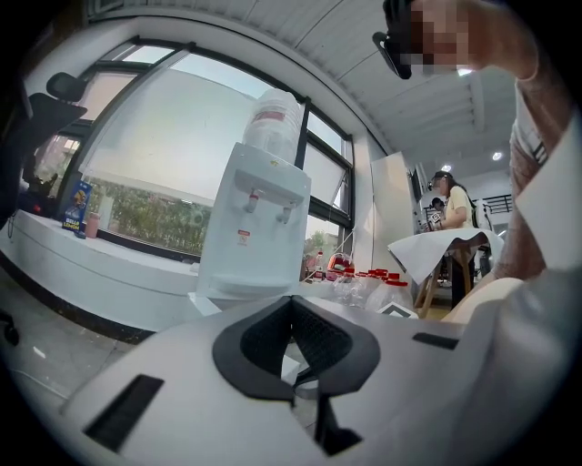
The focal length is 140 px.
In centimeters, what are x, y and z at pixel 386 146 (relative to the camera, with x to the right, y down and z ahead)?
(183.9, -161.8, 205.7)

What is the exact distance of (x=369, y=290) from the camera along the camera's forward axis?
76.3 centimetres

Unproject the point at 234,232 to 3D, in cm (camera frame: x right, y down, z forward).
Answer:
(-15.4, 0.5, 36.1)

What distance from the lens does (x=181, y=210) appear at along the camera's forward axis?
73.6 centimetres

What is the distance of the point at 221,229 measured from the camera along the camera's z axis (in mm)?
336

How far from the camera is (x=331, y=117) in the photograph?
1690 mm

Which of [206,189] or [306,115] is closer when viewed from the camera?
[206,189]

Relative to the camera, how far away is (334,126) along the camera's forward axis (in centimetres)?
176.0

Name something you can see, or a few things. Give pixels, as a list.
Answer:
- water dispenser (260, 224)

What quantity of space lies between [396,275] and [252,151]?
2.872ft

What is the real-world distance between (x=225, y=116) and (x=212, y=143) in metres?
0.328

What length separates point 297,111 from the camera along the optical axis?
56.8 cm

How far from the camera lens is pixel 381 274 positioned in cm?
90.1

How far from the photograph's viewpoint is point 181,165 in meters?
0.733

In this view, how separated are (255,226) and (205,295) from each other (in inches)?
9.10

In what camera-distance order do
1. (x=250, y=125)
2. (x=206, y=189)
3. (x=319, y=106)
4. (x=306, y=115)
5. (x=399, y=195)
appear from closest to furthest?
(x=250, y=125), (x=206, y=189), (x=399, y=195), (x=306, y=115), (x=319, y=106)

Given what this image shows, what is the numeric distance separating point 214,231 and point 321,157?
5.366 ft

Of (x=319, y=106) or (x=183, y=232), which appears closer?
(x=183, y=232)
